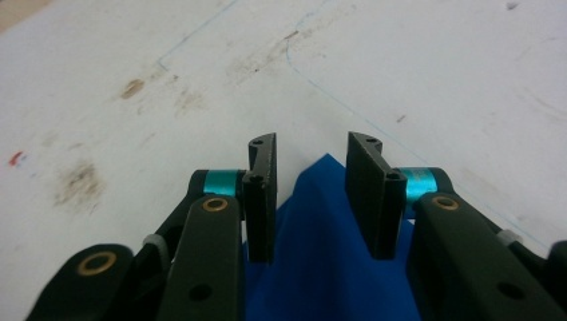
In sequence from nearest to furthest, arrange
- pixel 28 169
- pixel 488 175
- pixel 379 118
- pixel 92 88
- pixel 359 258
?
1. pixel 359 258
2. pixel 488 175
3. pixel 379 118
4. pixel 28 169
5. pixel 92 88

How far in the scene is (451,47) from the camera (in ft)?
0.525

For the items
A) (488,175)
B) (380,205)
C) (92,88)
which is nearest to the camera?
(380,205)

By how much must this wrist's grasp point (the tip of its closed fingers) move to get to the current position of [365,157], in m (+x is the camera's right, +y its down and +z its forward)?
(0.017, -0.007, -0.022)

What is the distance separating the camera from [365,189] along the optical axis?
3.55 inches

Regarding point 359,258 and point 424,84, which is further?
point 424,84

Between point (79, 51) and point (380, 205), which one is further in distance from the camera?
point (79, 51)

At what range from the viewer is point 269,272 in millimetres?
114

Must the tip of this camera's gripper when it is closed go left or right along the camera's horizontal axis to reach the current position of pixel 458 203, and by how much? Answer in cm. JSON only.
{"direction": "right", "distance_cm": 3.4}

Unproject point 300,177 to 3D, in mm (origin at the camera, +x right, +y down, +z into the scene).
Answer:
(8, 8, 141)

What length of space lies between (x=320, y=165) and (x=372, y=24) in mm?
98

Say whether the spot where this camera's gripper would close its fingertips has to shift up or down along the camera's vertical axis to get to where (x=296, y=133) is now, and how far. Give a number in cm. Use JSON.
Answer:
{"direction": "up", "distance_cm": 2.1}

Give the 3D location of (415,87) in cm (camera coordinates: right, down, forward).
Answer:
(7.0, -3.8, 15.3)

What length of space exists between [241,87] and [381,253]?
12.3cm

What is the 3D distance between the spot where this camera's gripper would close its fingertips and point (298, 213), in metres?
0.019

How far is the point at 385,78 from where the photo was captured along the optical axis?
0.518ft

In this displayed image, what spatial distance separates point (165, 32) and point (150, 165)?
103mm

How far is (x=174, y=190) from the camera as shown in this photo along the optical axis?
0.149m

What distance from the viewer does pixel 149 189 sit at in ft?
0.498

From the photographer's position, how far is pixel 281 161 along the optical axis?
0.147 m

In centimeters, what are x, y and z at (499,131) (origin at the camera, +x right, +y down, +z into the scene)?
(10.2, -1.3, 13.6)

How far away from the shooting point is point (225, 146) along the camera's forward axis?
6.12 inches

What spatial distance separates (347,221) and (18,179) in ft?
0.616

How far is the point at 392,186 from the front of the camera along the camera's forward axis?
76mm

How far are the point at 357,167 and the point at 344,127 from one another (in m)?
0.055

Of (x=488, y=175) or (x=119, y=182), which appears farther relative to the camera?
(x=119, y=182)

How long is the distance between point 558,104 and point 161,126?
8.00 inches
